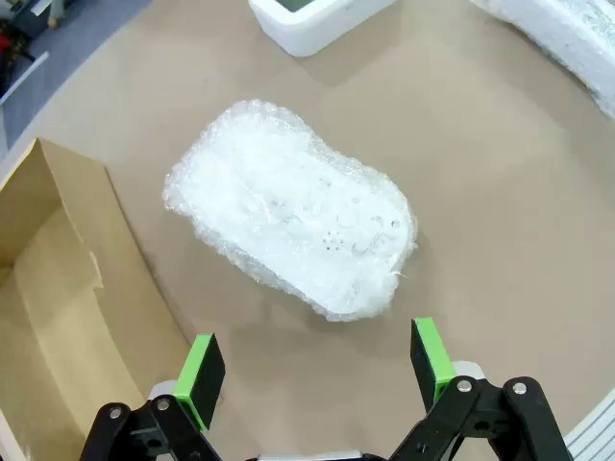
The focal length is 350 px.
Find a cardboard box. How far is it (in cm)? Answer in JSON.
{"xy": [58, 289], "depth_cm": 28.4}
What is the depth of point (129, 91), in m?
0.297
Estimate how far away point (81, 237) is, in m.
0.200
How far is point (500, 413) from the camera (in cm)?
8.4
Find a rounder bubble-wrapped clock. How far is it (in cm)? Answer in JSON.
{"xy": [293, 206], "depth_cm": 19.2}
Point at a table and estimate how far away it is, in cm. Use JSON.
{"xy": [500, 192], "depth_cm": 23.3}
